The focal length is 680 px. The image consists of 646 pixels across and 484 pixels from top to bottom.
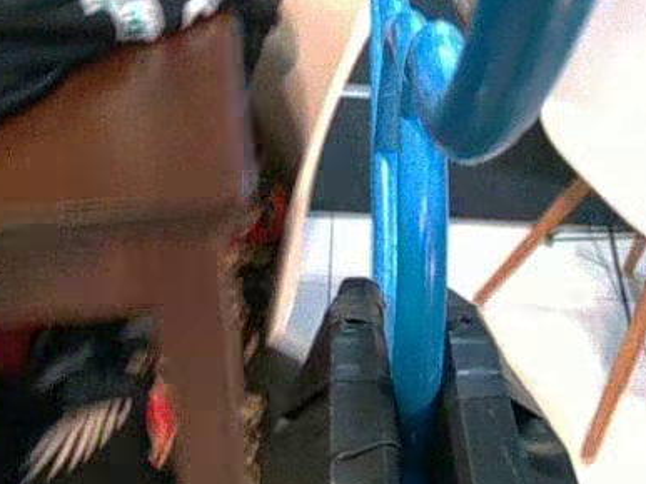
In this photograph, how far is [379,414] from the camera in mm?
71

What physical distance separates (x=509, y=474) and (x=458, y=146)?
0.032 metres

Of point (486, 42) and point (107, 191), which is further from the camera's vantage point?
point (107, 191)

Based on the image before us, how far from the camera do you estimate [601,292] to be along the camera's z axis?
135.2 centimetres

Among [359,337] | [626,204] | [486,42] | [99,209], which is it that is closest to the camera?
[486,42]

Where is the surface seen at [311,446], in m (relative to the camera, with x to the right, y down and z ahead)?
(-0.001, 0.021, 0.071)

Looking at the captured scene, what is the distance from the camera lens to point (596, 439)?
1.050 metres

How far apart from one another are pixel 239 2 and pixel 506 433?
0.477m

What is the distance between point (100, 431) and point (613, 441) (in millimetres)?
873

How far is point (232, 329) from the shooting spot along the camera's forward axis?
37.0 cm

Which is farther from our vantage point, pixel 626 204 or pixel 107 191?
pixel 626 204

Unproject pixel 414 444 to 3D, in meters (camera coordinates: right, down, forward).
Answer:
(0.010, 0.022, 0.074)

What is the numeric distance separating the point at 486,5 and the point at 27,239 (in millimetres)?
287

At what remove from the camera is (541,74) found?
5.6cm

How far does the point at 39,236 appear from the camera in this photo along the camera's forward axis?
0.993 feet

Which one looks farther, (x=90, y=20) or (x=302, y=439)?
(x=90, y=20)

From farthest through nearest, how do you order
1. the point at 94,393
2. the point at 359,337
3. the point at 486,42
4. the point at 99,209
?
the point at 94,393 > the point at 99,209 > the point at 359,337 > the point at 486,42

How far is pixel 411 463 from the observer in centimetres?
7.4

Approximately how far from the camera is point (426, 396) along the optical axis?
0.074 m

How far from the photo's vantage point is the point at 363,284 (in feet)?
0.309

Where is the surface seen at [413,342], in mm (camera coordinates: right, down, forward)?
(10, 11, 73)
